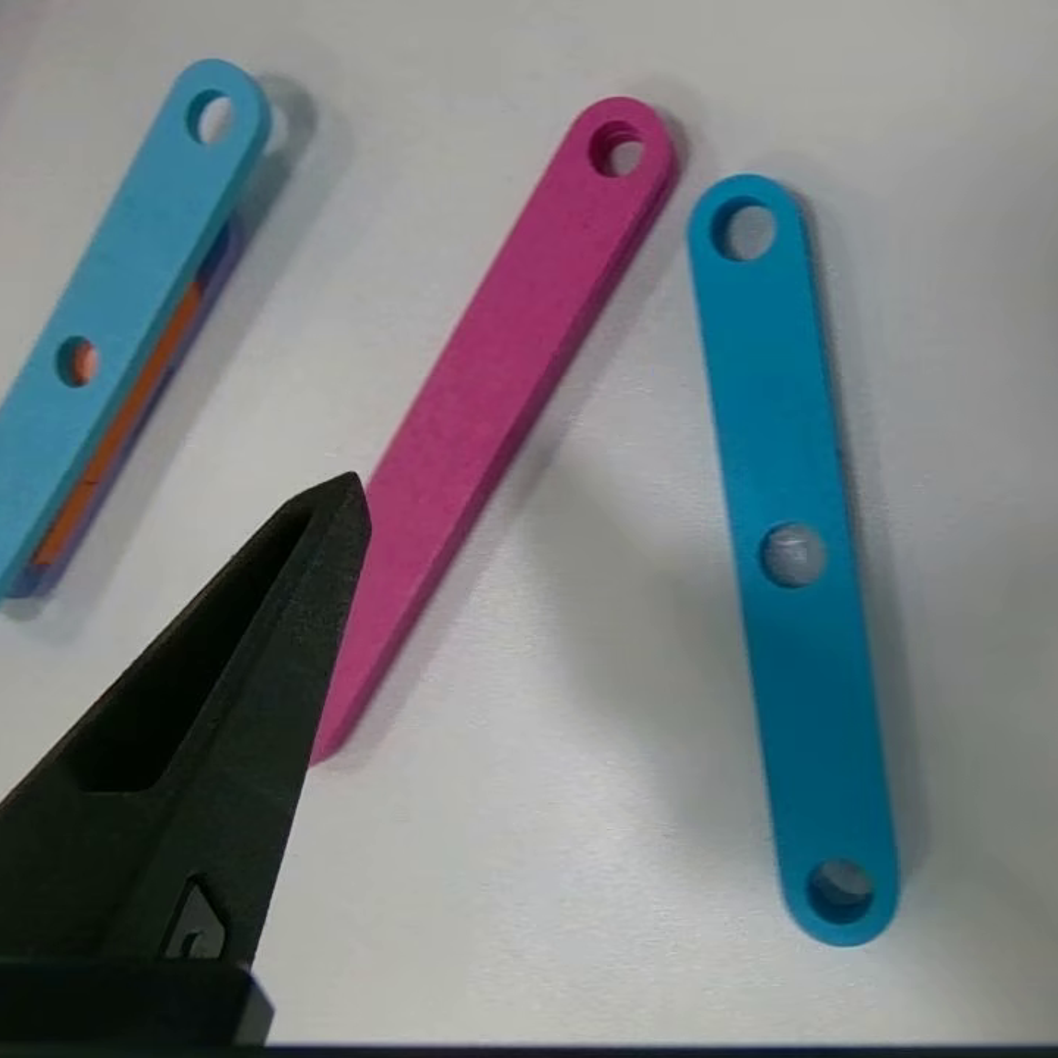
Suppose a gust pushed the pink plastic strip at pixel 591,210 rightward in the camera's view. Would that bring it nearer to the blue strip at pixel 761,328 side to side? yes
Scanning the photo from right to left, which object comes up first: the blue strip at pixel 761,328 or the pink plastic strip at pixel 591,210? the blue strip
